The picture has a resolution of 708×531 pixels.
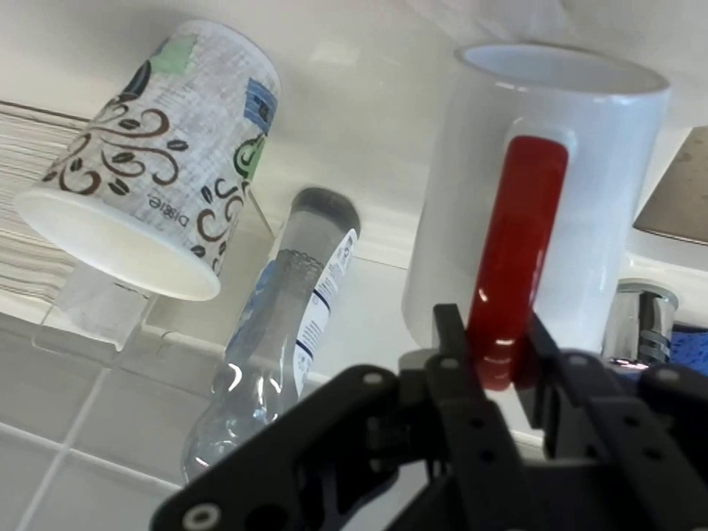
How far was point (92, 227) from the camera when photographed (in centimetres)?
23.8

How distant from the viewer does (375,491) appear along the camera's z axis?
0.117m

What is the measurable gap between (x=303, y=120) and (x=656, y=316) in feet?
0.800

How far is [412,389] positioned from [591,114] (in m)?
0.088

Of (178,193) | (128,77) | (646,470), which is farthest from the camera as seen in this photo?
(128,77)

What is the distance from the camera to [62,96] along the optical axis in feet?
1.216

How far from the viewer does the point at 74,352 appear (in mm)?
454

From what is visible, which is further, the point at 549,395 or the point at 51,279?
the point at 51,279

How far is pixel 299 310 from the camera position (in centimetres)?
33.0

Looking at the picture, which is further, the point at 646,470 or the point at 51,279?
the point at 51,279

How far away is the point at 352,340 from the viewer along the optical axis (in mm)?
419

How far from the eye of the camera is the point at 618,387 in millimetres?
113

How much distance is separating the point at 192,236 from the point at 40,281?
178mm

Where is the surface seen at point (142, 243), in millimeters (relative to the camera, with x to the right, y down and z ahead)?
(-89, -9, 234)

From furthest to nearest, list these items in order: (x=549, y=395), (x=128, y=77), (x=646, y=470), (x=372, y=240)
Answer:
(x=372, y=240), (x=128, y=77), (x=549, y=395), (x=646, y=470)

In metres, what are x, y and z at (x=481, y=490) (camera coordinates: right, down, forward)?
(0.019, 0.033, 0.077)

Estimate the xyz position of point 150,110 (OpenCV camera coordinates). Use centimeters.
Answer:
(-8.4, -6.5, 23.2)

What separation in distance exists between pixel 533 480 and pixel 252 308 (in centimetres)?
26.6

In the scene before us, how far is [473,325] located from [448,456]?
58 mm

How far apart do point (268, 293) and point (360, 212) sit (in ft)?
0.290

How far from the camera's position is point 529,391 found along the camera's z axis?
0.140 m

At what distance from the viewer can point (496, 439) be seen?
0.091 metres

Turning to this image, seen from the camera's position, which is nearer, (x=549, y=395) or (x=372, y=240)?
(x=549, y=395)
